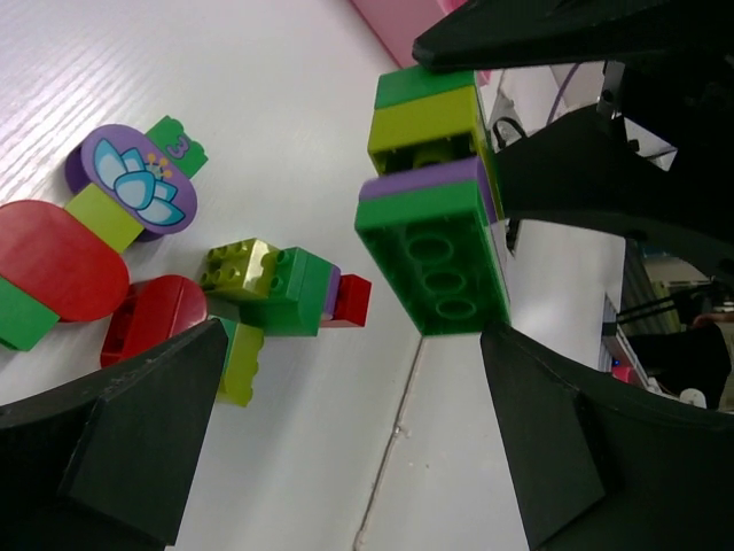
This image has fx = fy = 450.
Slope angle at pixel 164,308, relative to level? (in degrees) 1
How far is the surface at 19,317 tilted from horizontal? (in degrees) 1
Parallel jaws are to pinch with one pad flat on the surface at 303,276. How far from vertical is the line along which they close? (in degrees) 1
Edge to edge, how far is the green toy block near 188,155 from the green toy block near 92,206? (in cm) 4.0
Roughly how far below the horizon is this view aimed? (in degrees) 43
